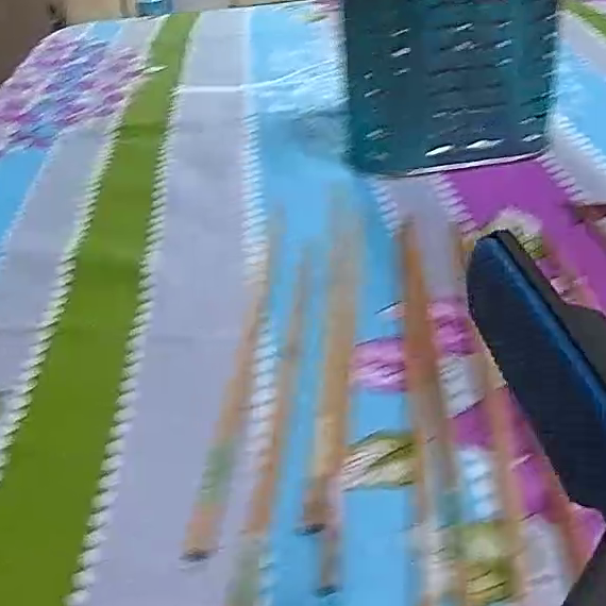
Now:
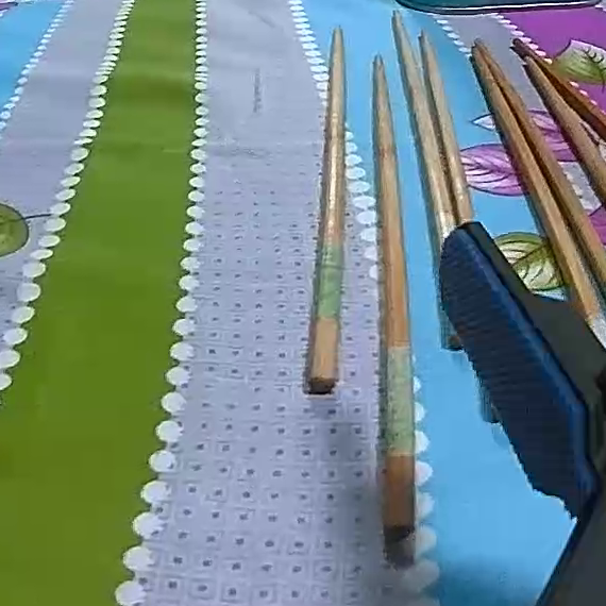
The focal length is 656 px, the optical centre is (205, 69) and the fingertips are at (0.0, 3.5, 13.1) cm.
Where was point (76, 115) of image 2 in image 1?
[43, 293]
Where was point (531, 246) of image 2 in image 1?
[397, 444]
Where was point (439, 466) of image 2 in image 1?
out of view
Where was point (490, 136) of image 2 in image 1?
[393, 328]
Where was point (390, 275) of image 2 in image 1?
[269, 469]
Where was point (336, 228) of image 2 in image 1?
[235, 422]
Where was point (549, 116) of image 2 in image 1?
[452, 304]
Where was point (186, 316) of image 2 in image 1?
[106, 491]
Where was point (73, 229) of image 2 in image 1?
[33, 409]
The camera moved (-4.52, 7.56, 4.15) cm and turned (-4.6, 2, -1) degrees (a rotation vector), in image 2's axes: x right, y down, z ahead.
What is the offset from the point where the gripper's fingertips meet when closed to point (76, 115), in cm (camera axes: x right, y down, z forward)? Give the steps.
Same point in image 1: (43, 293)
Lens distortion: too large to triangulate
Depth by eye ≈ 32.2 cm
Right of the camera ≈ -6.5 cm
Down from the camera ≈ 2.3 cm
Offset = (right, down, depth) - fingertips = (-6.5, 2.3, 32.2) - (0.0, 3.5, 13.1) = (-6.5, -1.2, 19.1) cm
Would closing now pinch that exact spot? no
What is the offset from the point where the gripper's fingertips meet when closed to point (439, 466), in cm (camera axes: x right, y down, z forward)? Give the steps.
Same point in image 1: out of view, so can't triangulate
Depth by eye ≈ 13.5 cm
Right of the camera ≈ 5.9 cm
Down from the camera ≈ 10.0 cm
Offset = (right, down, depth) - fingertips = (5.9, 10.0, 13.5) - (0.0, 3.5, 13.1) = (5.9, 6.5, 0.4) cm
Would closing now pinch that exact spot? no
